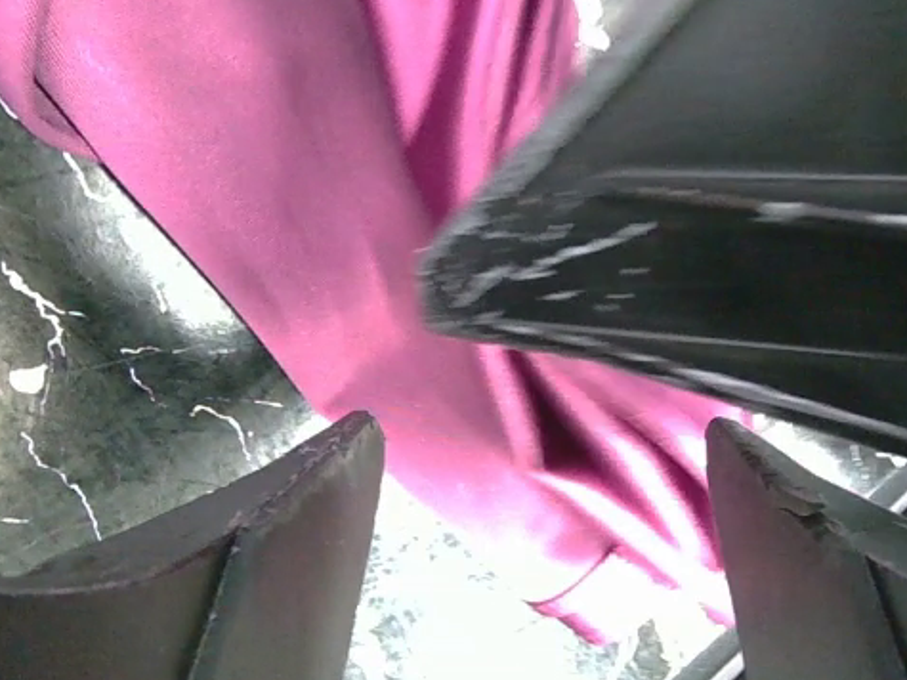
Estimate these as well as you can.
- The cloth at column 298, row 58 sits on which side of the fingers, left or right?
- I'm going with left.
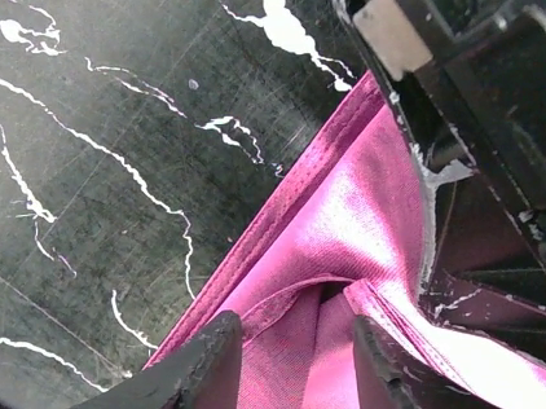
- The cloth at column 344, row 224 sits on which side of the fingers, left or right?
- I'm going with right.
